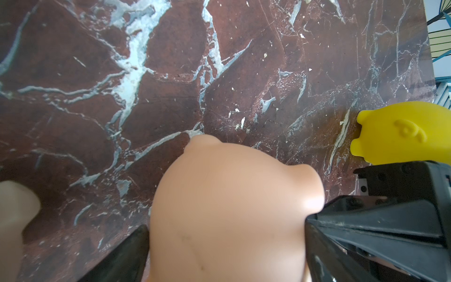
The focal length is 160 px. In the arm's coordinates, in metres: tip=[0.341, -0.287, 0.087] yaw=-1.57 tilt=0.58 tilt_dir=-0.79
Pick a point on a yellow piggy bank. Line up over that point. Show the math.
Yellow piggy bank: at (400, 134)
Spot straight below the gripper: (225, 229)
Gap right in the image ≈ 0.246 m
Gap up in the image ≈ 0.049 m
Image right, in the arm's axes = (cos(yaw), sin(yaw)) = (cos(-1.57), sin(-1.57)) = (0.001, -1.000)
Image up, in the arm's axes = (-sin(yaw), cos(yaw)) = (1.000, 0.001)
Move = gap right * image right + gap up * image up = 0.246 * (0.001, -1.000) + 0.049 * (1.000, 0.001) = (0.049, -0.246) m
Goal = tip + move = (0.341, -0.287) + (0.049, -0.246) = (0.390, -0.533) m
Distance to move = sqrt(0.049^2 + (-0.246)^2) = 0.251 m
Already lined up (within 0.02 m)? 0.251 >= 0.02, so no
